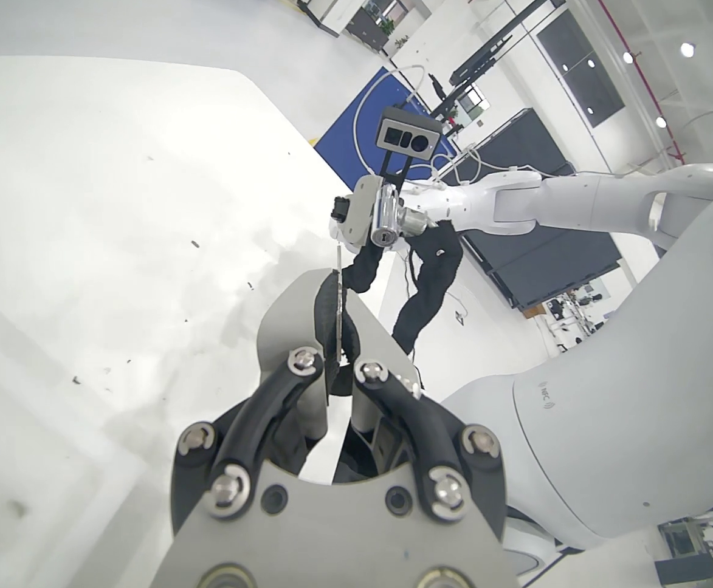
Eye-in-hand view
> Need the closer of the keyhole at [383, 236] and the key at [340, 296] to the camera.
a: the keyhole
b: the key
b
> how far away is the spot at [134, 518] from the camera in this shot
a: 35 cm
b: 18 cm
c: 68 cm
b
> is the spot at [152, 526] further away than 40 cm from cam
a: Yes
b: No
b
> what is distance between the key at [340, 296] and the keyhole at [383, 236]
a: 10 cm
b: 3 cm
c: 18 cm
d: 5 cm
a
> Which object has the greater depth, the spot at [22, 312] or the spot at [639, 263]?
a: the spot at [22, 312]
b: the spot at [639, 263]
b
